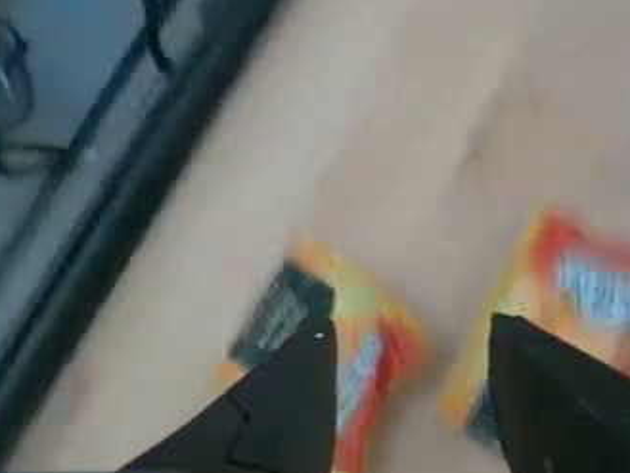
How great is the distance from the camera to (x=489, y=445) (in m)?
0.185

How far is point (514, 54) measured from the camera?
22.3cm

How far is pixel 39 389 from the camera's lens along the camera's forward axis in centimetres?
26.1

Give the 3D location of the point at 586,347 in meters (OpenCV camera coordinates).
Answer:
(0.080, 0.033, 0.178)

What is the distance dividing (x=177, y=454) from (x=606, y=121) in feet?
0.617

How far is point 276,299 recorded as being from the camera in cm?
22.8

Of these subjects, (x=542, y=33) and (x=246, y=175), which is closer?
(x=542, y=33)

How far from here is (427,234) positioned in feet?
0.705

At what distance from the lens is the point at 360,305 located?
209mm

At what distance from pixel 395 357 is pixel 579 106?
0.106 metres

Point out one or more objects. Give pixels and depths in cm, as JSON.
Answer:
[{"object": "black frame rail", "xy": [146, 179], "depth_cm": 26.6}]

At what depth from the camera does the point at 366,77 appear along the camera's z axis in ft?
0.810

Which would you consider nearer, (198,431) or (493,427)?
(198,431)

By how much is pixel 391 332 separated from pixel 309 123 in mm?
95

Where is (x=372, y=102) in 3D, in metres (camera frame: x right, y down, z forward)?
(0.023, -0.053, 0.242)

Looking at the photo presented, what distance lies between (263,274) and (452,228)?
0.073 m

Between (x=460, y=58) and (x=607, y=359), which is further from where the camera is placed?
(x=460, y=58)

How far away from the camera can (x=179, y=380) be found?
23.8cm
